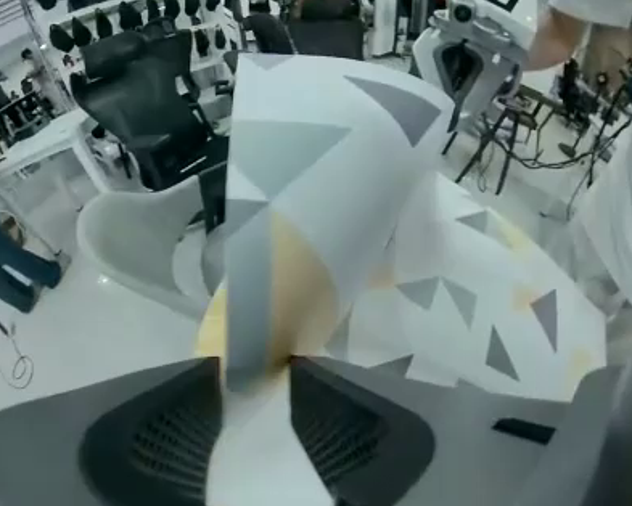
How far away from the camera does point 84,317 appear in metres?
0.939

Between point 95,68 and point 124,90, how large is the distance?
0.170 metres

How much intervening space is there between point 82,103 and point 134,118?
24.5 cm

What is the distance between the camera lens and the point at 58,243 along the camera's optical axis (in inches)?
47.34

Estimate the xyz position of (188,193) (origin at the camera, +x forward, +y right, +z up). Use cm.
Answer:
(62.0, -36.2, 17.2)

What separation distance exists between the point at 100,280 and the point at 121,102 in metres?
1.033

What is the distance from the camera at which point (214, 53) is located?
6.541 feet

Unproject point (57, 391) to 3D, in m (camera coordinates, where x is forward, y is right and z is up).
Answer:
(0.677, -1.204, -0.723)

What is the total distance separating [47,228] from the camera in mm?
1270

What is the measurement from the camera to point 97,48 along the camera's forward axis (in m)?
0.560

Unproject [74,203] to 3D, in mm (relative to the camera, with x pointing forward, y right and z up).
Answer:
(1346, -1938, 395)

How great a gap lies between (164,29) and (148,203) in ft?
5.854

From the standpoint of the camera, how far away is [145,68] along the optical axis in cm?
80.3

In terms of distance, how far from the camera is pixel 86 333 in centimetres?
88.9

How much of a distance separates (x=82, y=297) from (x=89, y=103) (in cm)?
108.2

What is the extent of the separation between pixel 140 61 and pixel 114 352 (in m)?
1.461

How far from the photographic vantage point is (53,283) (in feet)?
3.280

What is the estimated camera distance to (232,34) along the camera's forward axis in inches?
80.90
